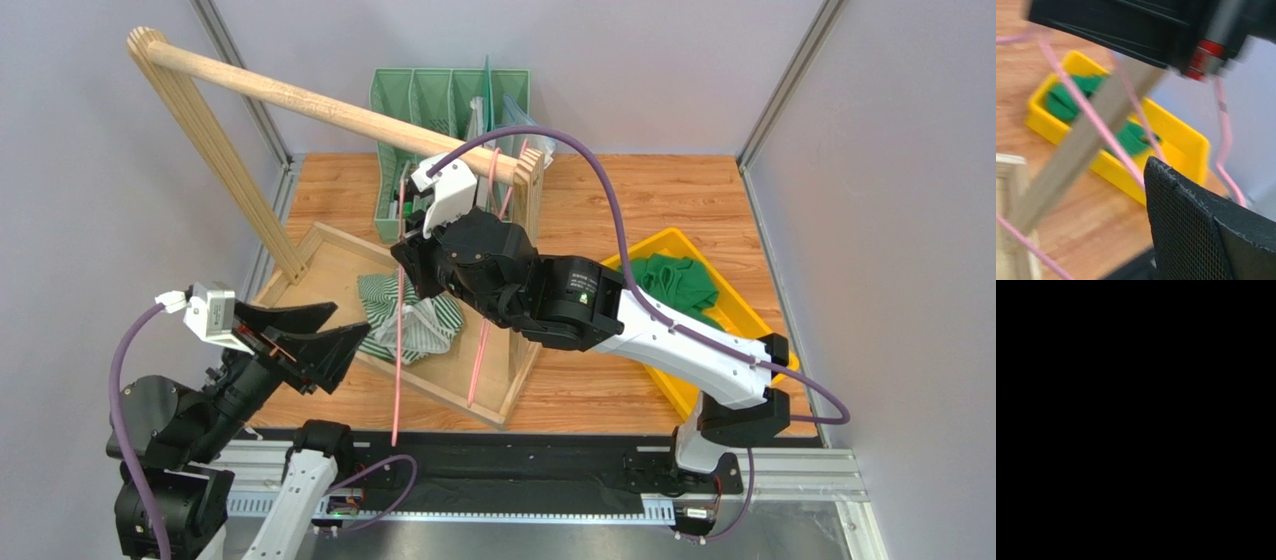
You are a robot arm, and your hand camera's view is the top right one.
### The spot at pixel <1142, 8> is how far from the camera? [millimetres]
192

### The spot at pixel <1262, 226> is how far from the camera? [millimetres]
95

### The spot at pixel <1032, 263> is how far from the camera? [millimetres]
522

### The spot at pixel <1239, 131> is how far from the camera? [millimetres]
966

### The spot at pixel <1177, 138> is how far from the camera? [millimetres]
940

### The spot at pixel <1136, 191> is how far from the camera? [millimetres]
761

